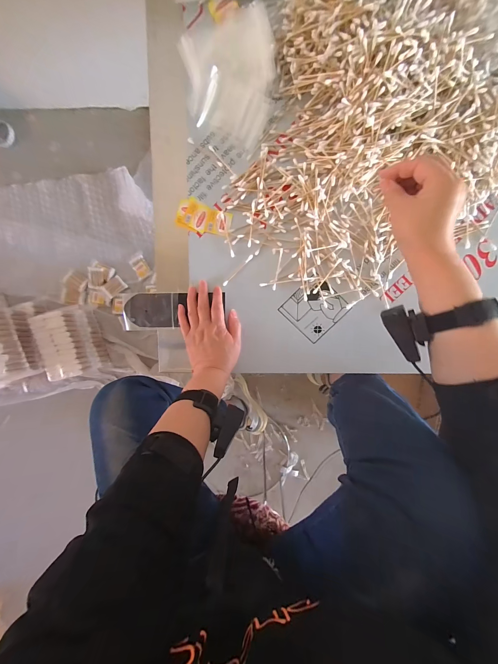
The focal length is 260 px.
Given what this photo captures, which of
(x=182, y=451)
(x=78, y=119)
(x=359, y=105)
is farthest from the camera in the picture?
(x=78, y=119)

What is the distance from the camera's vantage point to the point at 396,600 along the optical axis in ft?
0.749

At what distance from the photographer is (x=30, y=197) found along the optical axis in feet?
2.921

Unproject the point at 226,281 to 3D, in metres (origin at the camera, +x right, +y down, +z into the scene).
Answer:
(-0.040, -0.088, 0.449)

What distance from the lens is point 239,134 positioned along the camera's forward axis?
42.3 cm

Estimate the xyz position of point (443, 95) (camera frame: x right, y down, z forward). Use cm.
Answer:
(29.3, -35.6, 38.6)

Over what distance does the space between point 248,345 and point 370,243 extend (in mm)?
269

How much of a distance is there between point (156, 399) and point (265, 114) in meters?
0.543

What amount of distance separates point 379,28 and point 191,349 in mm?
505

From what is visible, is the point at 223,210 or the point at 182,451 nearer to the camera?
the point at 182,451

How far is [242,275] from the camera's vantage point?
448 mm

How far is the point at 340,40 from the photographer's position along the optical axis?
1.139ft

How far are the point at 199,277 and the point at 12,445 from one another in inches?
45.13

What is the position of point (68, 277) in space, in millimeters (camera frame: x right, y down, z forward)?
(-618, -186, 881)

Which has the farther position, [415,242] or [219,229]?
[219,229]

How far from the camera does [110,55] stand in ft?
2.634

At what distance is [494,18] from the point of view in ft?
1.106

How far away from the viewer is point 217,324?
42.7 centimetres

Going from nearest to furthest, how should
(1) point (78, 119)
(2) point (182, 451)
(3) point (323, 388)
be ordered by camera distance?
(2) point (182, 451) < (3) point (323, 388) < (1) point (78, 119)

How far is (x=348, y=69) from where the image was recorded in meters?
0.363

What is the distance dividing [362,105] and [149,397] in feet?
1.940

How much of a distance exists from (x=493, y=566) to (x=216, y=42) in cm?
69.5

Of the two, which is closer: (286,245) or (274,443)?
(286,245)
